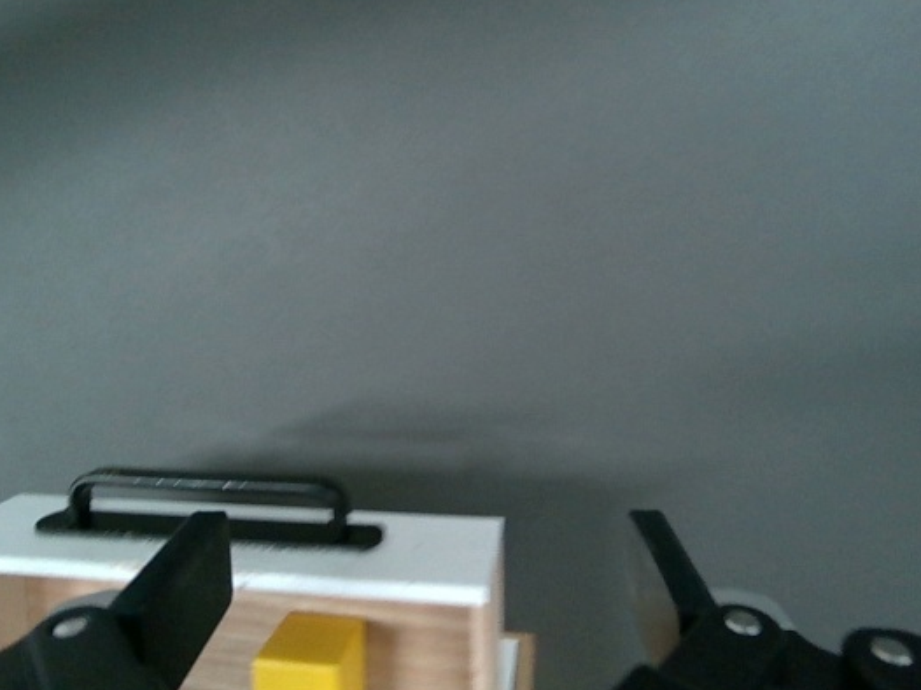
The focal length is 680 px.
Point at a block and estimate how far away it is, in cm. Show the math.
Location: (309, 669)
Endpoints: (254, 662), (365, 662)
Size in the image = 365 - 254 = 111 px
Real size: about 6.4 cm
Distance from the camera = focal length * real size / size in the image = 680 * 6.4 / 111 = 39.2 cm
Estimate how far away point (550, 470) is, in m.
0.50
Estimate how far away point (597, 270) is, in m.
0.47
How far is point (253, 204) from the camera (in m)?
0.50
